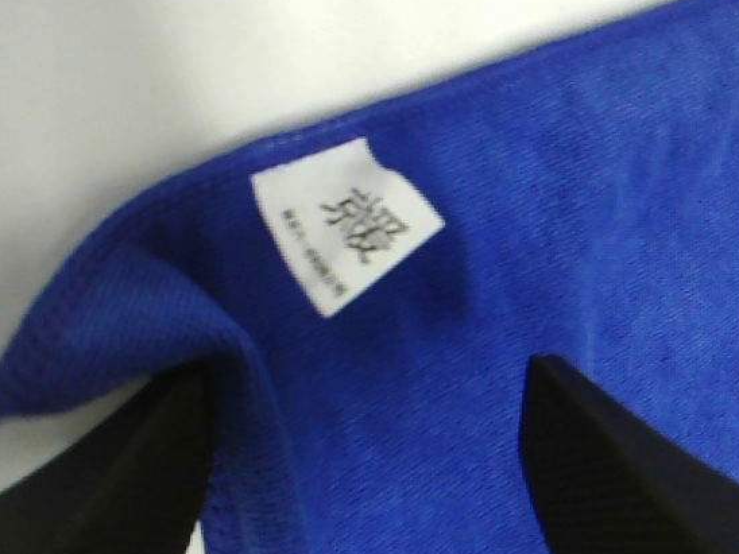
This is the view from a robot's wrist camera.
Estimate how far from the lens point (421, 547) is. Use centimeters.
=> 14.9 centimeters
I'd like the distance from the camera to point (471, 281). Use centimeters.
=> 14.5 centimeters
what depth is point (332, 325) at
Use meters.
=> 0.133 meters
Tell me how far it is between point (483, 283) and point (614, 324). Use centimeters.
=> 3.9 centimeters
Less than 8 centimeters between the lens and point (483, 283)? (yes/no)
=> no
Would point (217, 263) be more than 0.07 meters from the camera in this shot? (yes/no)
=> yes
